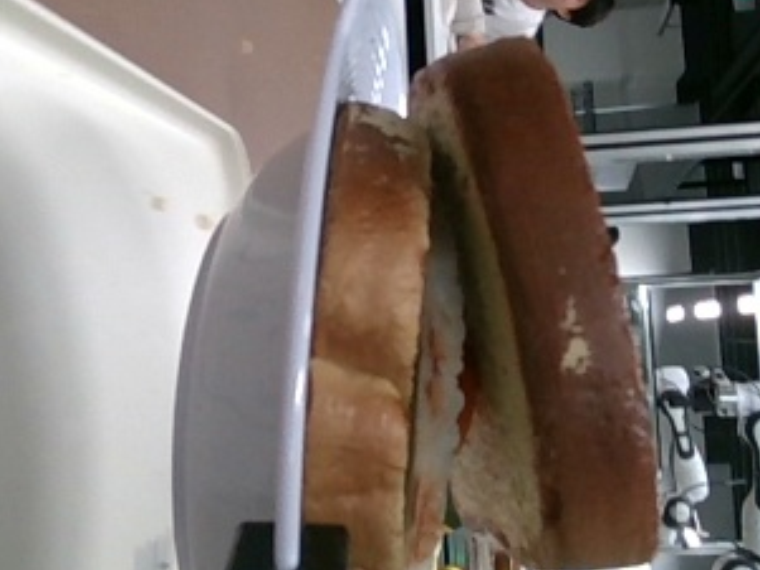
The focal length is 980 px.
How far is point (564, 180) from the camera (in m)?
0.18
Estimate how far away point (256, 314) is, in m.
0.18
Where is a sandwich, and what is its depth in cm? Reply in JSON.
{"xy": [475, 361], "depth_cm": 18.3}
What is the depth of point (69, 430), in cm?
32.2
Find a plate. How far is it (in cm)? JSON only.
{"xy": [246, 354], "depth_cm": 17.9}
